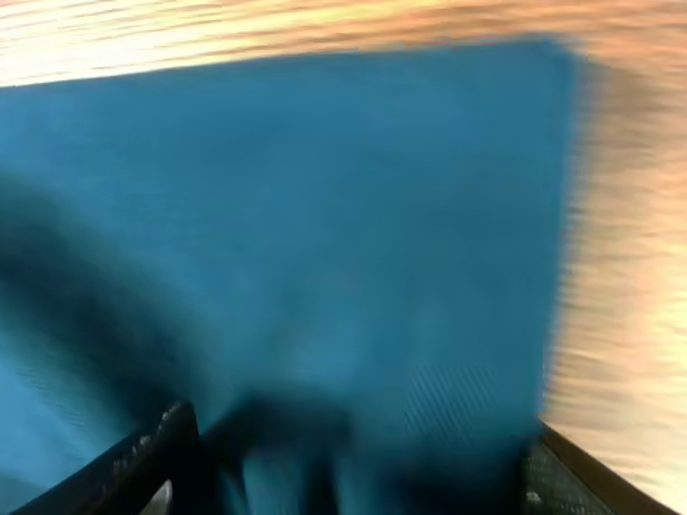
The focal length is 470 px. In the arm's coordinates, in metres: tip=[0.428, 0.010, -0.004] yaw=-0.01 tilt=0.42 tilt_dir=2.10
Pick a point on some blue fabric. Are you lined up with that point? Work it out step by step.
Blue fabric: pixel (299, 205)
Spot straight below the gripper: (363, 408)
Offset right in the picture ≈ -0.014 m
Offset up in the picture ≈ 0.045 m
Picture right, in the arm's axes = (cos(yaw), sin(yaw)) = (cos(-0.01), sin(-0.01)) = (1.000, -0.010)
Picture up, in the arm's axes = (-sin(yaw), cos(yaw)) = (0.010, 1.000)
Move = offset right * picture right + offset up * picture up = -0.014 * (1.000, -0.010) + 0.045 * (0.010, 1.000) = (-0.014, 0.045) m
New position = tip + move = (0.428, 0.010) + (-0.014, 0.045) = (0.414, 0.055) m
Length of the move = sqrt((-0.014)^2 + 0.045^2) = 0.047 m
Lined up (within 0.02 m)? 0.047 >= 0.02, so no
